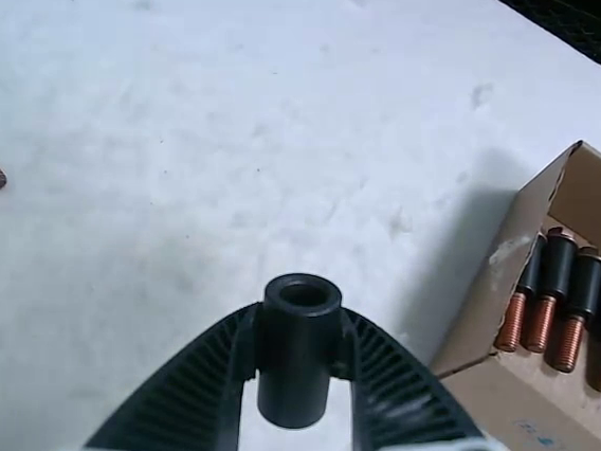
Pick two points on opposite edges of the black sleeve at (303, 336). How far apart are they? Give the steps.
Actual size ≈ 4.2 cm
Edge pixels: (301, 273), (307, 426)
Apparent size = sqrt((307 - 301)^2 + (426 - 273)^2) = 153 px
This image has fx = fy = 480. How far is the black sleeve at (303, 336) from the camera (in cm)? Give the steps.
Distance = focal length * actual size / apparent size = 480 * 4.2 / 153 = 13.2 cm
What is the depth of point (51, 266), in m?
0.200
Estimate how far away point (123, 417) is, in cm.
8.9
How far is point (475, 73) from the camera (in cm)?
33.5
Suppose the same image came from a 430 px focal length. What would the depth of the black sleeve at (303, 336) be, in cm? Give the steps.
Distance = focal length * actual size / apparent size = 430 * 4.2 / 153 = 11.8 cm
